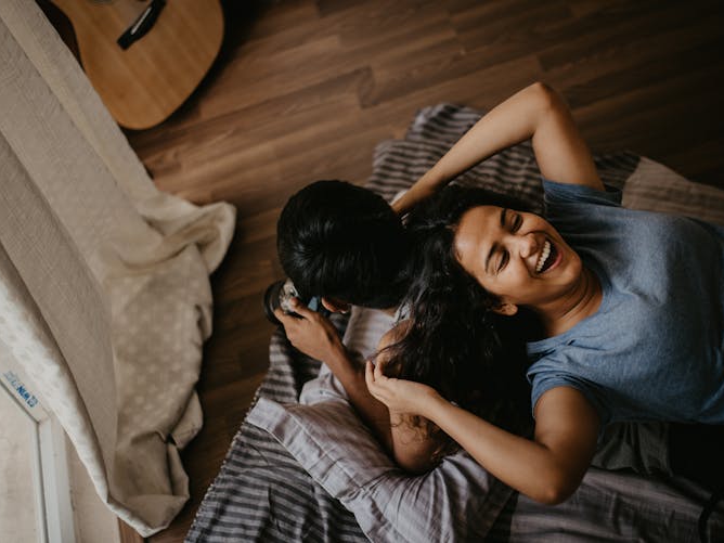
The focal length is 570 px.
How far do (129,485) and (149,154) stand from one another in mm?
1050

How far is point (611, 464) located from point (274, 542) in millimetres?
639

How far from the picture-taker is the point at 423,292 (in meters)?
0.98

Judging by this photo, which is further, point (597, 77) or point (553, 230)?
point (597, 77)

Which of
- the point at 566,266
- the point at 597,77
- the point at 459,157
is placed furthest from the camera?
the point at 597,77

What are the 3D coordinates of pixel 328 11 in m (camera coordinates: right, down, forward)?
(-0.11, -0.89, 1.94)

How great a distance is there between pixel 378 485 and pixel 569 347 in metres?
0.40

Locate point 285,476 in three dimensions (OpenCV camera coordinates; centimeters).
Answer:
(-15, 40, 112)

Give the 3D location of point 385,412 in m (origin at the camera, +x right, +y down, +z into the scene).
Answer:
(0.05, 0.28, 1.14)

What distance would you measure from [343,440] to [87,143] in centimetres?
86

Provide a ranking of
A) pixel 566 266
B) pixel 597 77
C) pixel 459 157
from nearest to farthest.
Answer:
pixel 566 266
pixel 459 157
pixel 597 77

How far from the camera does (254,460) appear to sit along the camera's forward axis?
118cm

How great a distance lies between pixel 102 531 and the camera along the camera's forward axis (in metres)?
1.24

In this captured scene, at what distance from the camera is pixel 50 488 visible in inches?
45.9

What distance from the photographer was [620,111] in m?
1.63

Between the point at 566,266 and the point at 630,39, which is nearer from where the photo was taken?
the point at 566,266

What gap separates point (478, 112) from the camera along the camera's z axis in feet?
5.31

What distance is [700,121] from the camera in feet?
5.16

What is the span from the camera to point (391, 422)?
3.51 feet

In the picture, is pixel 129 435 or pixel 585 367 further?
pixel 129 435

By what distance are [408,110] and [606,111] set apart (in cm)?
56

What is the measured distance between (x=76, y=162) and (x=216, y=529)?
81cm

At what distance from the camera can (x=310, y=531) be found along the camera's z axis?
1.06m
